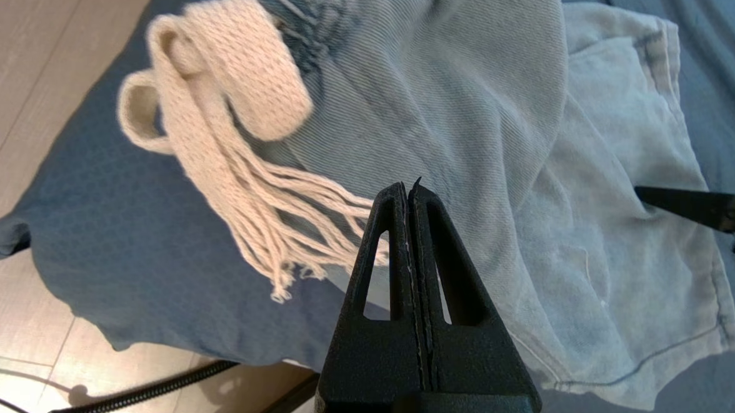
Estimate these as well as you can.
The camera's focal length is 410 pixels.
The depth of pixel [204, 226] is 247 millimeters.
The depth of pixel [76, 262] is 238 millimeters.
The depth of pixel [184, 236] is 244 millimeters.
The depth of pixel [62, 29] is 791 millimeters.
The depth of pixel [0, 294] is 636 millimeters.
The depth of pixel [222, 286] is 255 millimeters.
